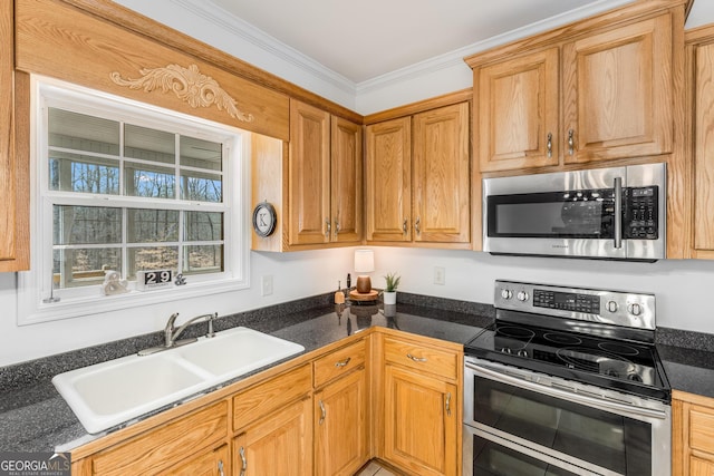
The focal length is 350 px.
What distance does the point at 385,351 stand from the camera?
207 centimetres

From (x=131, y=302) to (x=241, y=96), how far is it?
3.69ft

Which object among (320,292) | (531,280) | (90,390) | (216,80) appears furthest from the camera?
(320,292)

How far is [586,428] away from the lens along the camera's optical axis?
1439 mm

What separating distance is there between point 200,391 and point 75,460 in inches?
14.4

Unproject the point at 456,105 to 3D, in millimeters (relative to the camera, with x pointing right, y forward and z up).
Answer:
(606, 2113, 805)

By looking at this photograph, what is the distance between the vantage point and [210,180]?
6.75 feet

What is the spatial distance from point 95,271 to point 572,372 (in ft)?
7.10

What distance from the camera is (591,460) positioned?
1.42 metres

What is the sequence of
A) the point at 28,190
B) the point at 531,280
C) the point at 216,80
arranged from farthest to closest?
the point at 531,280
the point at 216,80
the point at 28,190

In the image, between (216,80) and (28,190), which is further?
(216,80)

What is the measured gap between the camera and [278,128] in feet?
6.33

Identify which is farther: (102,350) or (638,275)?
(638,275)

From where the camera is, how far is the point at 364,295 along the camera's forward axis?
8.50 feet

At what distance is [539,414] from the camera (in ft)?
5.07

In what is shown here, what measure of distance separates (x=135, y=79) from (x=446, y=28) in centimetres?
167

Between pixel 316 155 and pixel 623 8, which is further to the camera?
pixel 316 155

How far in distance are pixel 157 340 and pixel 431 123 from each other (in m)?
1.96

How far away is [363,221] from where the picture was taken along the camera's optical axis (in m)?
2.55

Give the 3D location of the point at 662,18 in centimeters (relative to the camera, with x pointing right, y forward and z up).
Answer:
(130, 149, 94)

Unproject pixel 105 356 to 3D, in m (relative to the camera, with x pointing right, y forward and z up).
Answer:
(-1.10, 1.52, -0.52)

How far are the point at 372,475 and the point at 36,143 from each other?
93.2 inches

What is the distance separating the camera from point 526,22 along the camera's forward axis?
6.59ft
